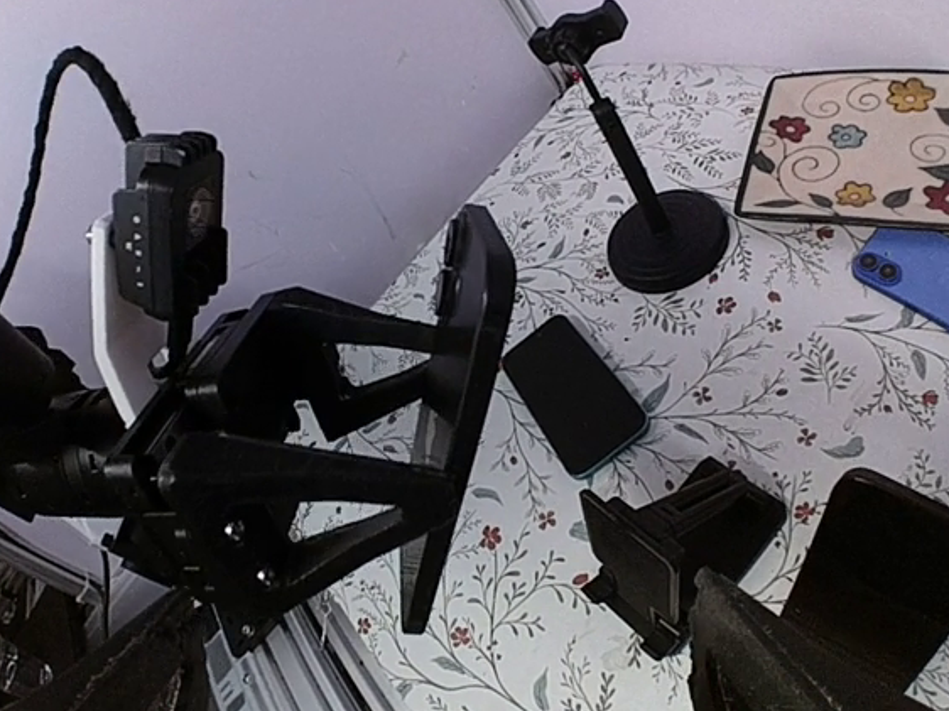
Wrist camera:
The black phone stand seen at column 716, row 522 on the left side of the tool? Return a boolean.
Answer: false
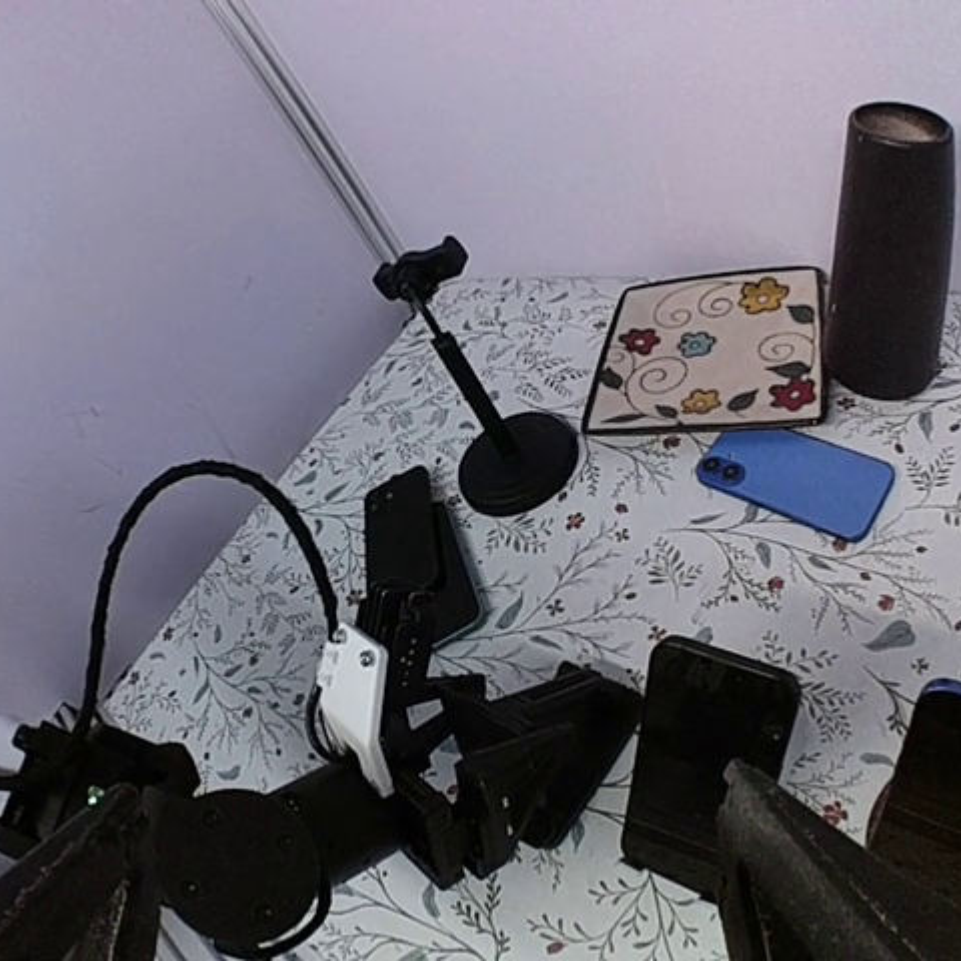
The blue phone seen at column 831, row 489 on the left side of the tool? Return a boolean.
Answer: false
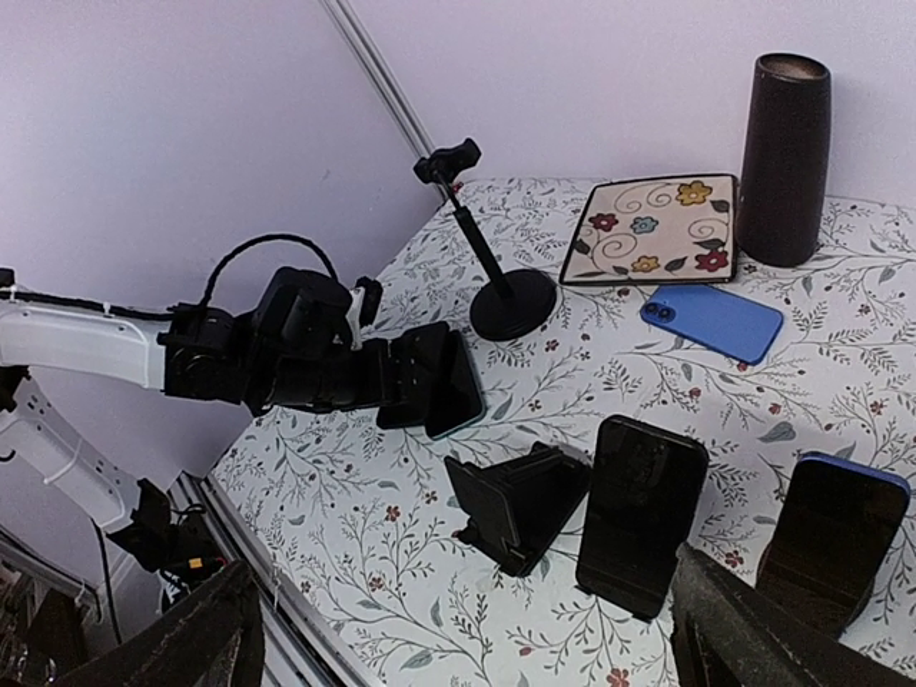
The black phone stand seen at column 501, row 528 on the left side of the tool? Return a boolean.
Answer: false
